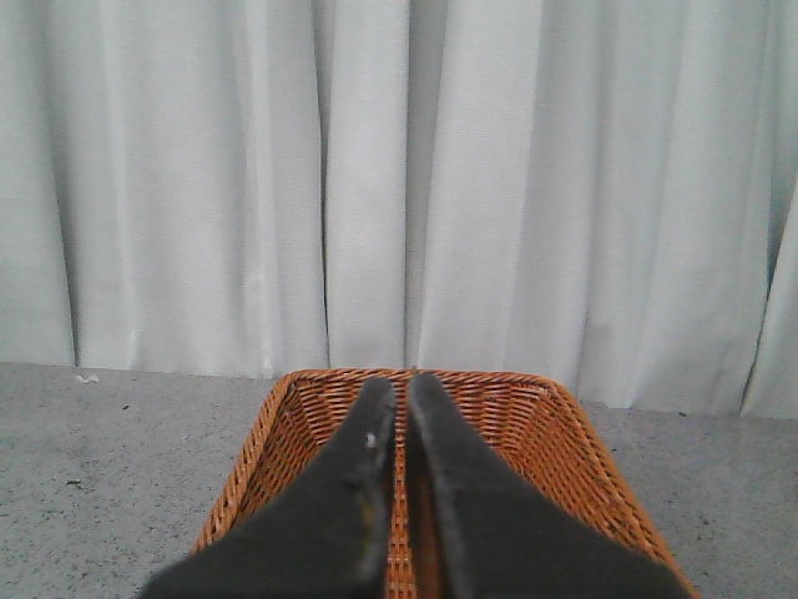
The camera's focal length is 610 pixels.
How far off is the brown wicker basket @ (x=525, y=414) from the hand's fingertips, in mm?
427 mm
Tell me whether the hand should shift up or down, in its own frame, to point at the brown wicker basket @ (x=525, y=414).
down
